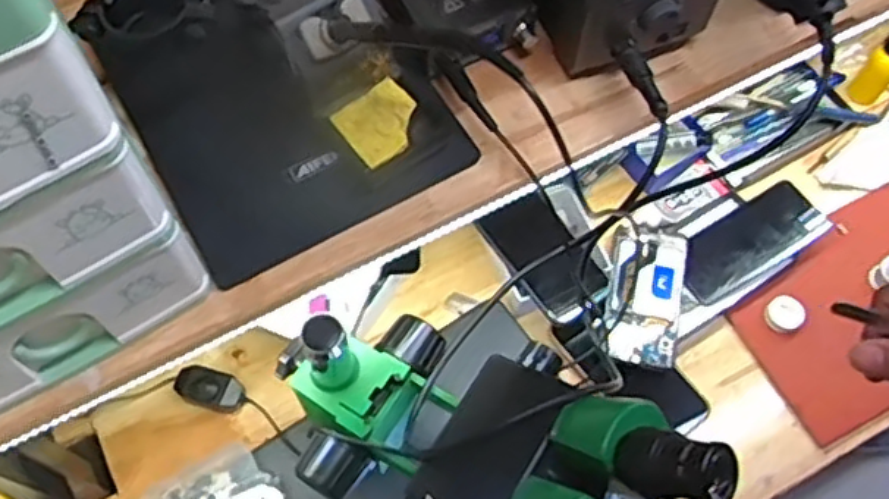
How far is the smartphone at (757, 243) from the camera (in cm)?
87.1
